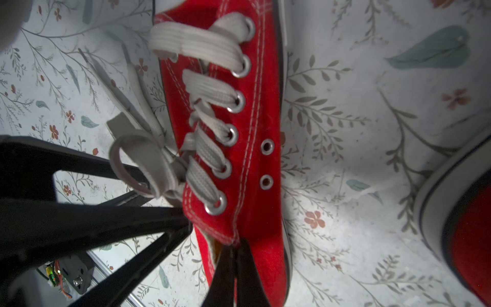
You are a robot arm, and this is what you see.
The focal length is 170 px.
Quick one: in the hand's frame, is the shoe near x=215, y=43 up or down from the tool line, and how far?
up 9.3 cm
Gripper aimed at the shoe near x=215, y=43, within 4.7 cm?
no
